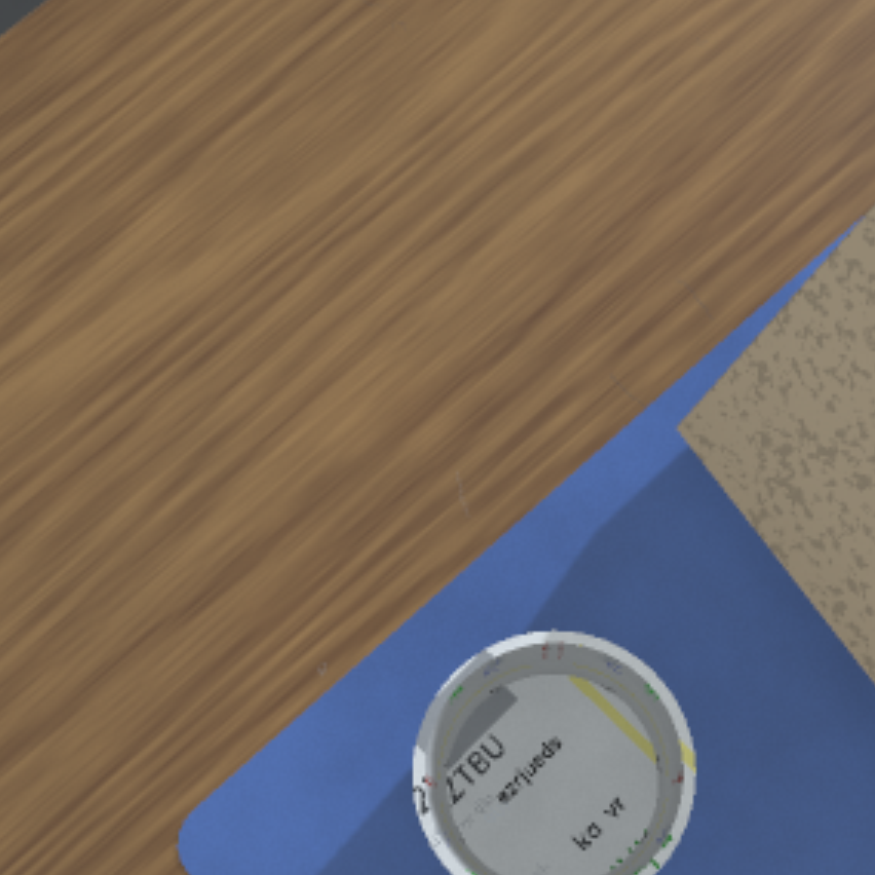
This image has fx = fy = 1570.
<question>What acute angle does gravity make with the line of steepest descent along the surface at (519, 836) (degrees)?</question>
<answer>90 degrees.</answer>
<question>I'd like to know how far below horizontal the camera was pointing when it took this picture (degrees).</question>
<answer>75 degrees.</answer>
